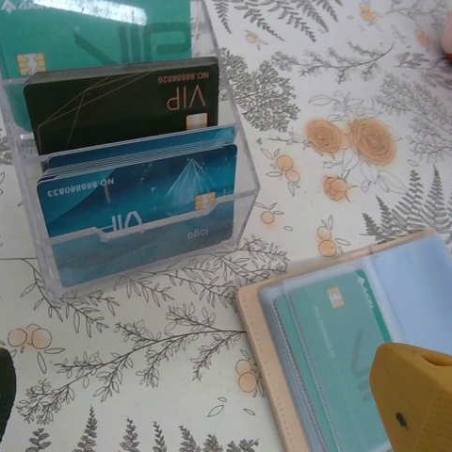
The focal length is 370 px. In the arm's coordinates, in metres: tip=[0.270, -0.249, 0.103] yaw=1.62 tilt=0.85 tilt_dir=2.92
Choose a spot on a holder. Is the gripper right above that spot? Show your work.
Holder: pixel (263, 325)
Going straight down, the gripper lands at: (135, 368)
Offset right in the image ≈ 0.065 m
Offset up in the image ≈ 0.020 m
Image right, in the arm's axes = (cos(yaw), sin(yaw)) = (cos(1.62), sin(1.62)) = (-0.049, 0.999)
Image up, in the arm's axes = (-sin(yaw), cos(yaw)) = (-0.999, -0.049)
Move = offset right * image right + offset up * image up = 0.065 * (-0.049, 0.999) + 0.020 * (-0.999, -0.049) = (-0.023, 0.064) m
Target = tip + move = (0.270, -0.249) + (-0.023, 0.064) = (0.247, -0.185) m
Length of the move = sqrt((-0.023)^2 + 0.064^2) = 0.068 m
Lined up (within 0.02 m)? 0.068 >= 0.02, so no
